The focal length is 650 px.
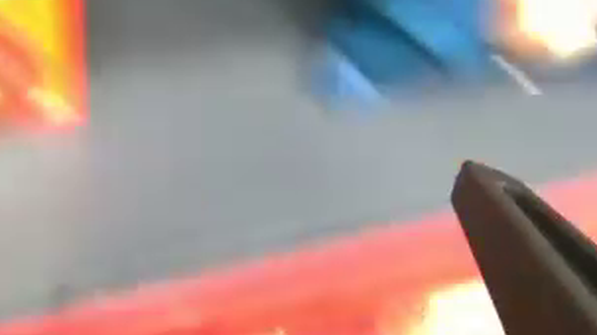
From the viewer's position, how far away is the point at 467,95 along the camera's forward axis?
0.380 m

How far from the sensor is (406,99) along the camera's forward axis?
0.371m

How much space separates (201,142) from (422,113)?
0.397ft

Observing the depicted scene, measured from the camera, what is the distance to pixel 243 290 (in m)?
0.278

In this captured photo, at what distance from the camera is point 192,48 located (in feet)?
1.208

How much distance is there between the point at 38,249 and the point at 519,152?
0.797 feet

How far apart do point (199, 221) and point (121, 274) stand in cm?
4.5

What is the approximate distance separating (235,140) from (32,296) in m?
0.129

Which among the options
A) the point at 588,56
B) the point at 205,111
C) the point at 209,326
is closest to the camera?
the point at 209,326

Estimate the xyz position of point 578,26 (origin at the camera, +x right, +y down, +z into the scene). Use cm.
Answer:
(14.4, -7.4, 37.9)

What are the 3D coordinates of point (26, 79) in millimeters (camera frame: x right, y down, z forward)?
(-133, -44, 302)

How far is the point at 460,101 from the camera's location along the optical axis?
37.6cm

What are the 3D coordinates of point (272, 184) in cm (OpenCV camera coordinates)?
(-1.3, 0.8, 31.3)

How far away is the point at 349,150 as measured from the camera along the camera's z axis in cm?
33.7

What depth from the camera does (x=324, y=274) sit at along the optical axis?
0.295 m

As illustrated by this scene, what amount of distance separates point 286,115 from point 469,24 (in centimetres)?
10.0

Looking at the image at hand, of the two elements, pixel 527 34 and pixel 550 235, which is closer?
pixel 550 235

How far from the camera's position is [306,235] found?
0.974 ft

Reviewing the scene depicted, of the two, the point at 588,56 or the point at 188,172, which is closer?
the point at 188,172

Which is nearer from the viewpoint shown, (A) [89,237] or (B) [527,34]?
(A) [89,237]

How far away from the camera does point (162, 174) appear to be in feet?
1.002

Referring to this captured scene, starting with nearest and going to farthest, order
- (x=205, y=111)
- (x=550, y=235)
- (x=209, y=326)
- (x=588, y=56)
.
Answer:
(x=550, y=235), (x=209, y=326), (x=205, y=111), (x=588, y=56)

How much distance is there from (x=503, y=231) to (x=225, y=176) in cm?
20.8
